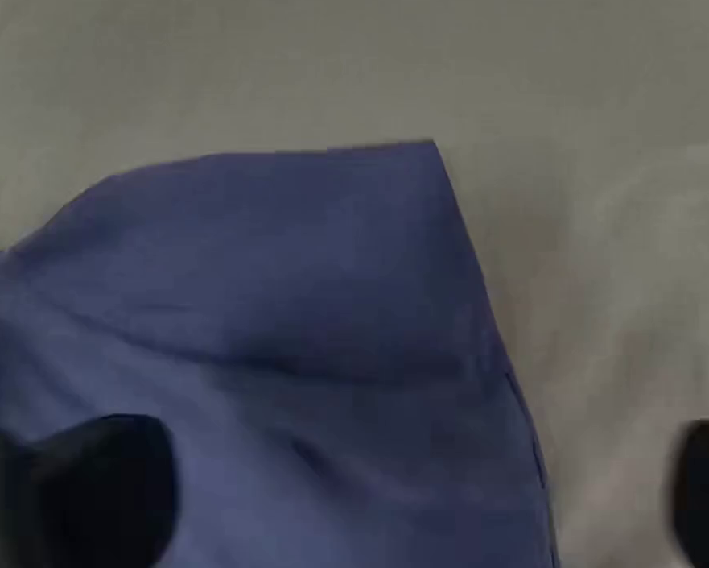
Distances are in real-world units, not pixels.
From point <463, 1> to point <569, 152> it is 12.8 cm.
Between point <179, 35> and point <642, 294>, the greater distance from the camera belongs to point <179, 35>.
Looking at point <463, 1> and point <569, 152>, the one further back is point <463, 1>.
